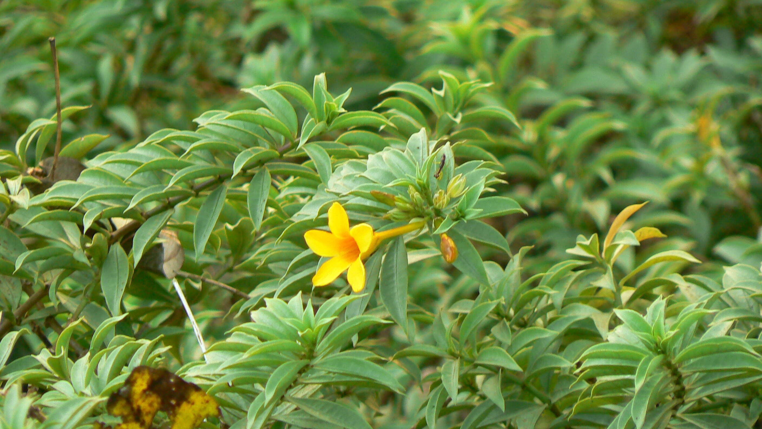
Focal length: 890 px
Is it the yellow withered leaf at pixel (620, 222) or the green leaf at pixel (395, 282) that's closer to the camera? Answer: The green leaf.
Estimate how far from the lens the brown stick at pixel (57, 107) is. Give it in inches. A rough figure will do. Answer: 32 inches.
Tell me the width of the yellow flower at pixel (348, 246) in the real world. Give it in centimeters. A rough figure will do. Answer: 7 centimeters.
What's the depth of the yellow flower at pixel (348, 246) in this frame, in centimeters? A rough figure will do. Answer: 72 centimeters.
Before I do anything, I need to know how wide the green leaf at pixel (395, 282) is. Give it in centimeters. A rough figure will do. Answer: 2 centimeters.
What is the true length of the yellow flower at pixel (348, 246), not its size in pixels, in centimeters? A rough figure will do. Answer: 10 centimeters.
